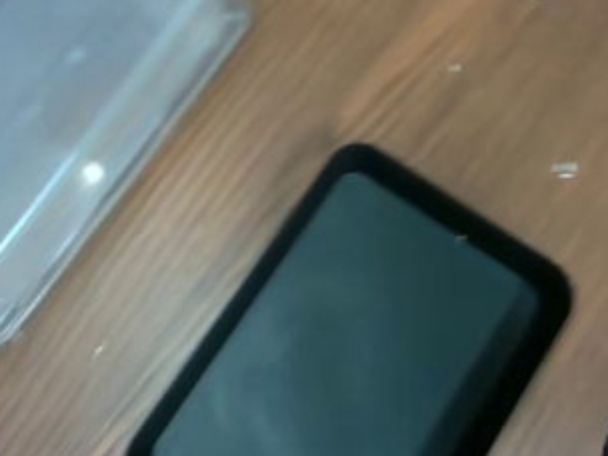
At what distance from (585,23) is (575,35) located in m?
0.01

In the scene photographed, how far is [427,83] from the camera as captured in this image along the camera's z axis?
488 millimetres

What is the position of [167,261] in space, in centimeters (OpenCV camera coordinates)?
(-9.8, 2.3, 46.1)

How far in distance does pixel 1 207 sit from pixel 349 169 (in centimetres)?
25.2

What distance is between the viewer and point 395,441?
44.0 centimetres

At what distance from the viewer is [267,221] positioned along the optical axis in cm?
46.8

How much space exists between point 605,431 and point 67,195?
0.39 metres

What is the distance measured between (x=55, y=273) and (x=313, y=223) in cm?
18.5

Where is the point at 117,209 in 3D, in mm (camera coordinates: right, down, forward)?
(-136, -14, 467)

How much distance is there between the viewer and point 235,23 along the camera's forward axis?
1.603ft

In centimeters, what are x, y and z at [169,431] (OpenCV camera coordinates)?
(-9.1, 13.6, 43.8)

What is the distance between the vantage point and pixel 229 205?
1.538 feet

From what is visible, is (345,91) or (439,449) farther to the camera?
(345,91)

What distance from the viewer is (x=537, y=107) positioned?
1.595 ft

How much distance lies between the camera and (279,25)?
495 millimetres

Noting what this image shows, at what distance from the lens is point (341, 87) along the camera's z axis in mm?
487

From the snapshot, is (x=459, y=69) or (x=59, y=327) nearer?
(x=59, y=327)

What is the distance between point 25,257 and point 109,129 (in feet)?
0.32

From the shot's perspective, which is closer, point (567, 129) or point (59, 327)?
point (59, 327)

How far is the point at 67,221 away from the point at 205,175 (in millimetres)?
101

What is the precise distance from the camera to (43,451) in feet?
1.44
